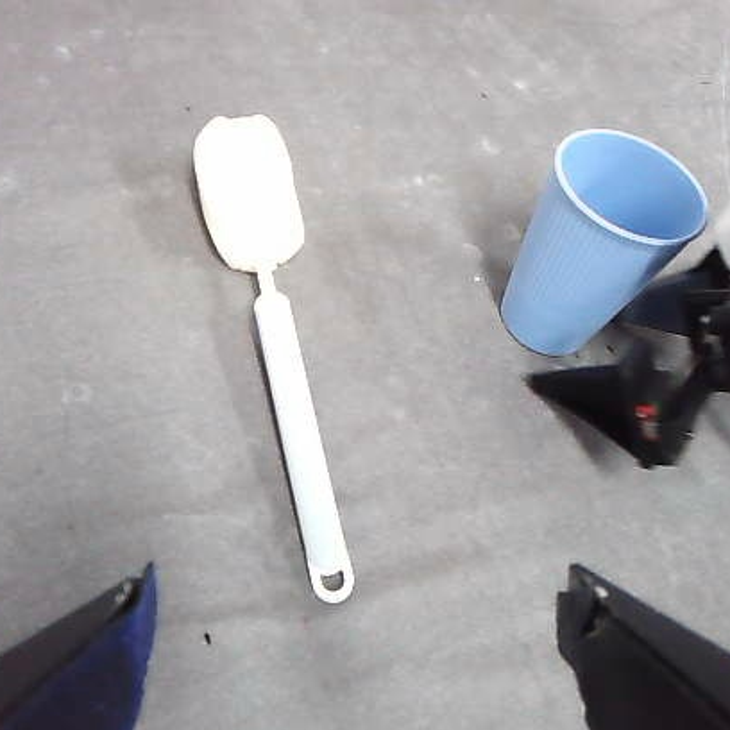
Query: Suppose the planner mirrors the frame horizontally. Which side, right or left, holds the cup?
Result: left
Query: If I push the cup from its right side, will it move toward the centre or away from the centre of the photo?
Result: toward the centre
